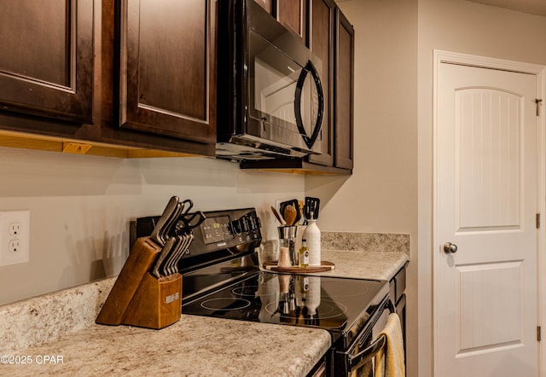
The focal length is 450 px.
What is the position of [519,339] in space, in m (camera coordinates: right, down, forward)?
(1.51, 0.93, 2.79)

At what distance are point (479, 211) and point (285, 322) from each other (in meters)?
1.95

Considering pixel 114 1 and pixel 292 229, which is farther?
pixel 292 229

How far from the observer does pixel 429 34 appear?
263cm

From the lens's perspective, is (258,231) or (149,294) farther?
(258,231)

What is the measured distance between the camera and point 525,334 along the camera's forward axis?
2799mm

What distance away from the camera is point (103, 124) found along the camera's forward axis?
2.85 ft

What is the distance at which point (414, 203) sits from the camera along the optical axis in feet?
8.55

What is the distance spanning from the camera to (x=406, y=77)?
264 cm

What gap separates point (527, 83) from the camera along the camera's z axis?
2.81 meters

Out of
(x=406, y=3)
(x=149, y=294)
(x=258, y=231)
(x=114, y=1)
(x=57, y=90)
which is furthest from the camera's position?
(x=406, y=3)

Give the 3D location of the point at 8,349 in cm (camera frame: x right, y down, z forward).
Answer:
(-55, 33, 94)

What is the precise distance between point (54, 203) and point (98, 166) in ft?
0.59

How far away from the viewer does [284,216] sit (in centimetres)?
215

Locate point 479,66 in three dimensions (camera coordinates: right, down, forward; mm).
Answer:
(1233, -733, 2711)

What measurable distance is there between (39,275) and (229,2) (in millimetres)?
874

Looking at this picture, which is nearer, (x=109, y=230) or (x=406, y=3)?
(x=109, y=230)

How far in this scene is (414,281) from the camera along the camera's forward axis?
259 centimetres

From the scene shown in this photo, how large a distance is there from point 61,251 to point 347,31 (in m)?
2.05

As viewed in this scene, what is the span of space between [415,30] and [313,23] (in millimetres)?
901

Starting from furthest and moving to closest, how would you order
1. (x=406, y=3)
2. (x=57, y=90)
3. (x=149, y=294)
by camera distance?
(x=406, y=3) → (x=149, y=294) → (x=57, y=90)

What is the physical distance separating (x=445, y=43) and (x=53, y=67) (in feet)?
8.02

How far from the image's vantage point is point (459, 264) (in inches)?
105
